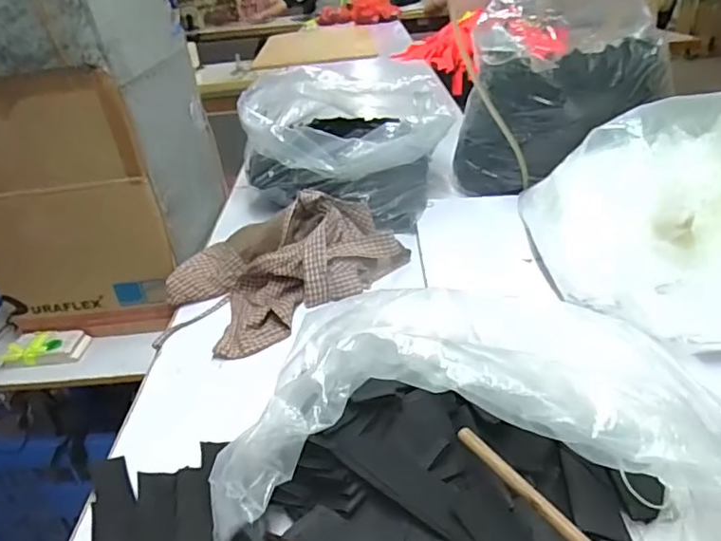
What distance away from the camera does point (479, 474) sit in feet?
1.660

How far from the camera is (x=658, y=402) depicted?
458mm

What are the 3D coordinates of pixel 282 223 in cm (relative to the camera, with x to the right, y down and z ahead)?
(-13.1, -7.8, 92.7)

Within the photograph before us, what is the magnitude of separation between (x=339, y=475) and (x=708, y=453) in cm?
30.4

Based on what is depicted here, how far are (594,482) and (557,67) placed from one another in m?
0.684

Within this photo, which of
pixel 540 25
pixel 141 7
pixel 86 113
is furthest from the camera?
pixel 540 25

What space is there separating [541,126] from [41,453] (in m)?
1.084

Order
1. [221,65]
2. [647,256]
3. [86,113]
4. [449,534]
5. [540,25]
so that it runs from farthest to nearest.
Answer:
[221,65], [540,25], [86,113], [647,256], [449,534]

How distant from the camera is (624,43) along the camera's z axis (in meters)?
0.930

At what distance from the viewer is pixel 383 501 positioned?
19.26 inches

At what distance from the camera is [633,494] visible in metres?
0.497

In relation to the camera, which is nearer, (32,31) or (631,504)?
(631,504)

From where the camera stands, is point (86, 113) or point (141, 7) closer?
point (86, 113)

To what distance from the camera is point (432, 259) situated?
0.893m

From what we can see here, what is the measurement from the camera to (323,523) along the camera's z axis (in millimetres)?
473

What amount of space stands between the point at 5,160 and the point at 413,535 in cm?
76.8

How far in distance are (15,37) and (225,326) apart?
468mm

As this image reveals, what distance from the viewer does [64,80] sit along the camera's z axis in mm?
730

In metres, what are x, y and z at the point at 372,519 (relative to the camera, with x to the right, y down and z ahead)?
(0.010, 0.214, 0.476)

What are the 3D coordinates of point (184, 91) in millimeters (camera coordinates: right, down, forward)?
(-317, -322, 1003)

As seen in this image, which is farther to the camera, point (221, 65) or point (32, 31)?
point (221, 65)

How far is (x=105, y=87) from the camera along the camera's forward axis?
2.432 ft

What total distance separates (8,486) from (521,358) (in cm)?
110.9
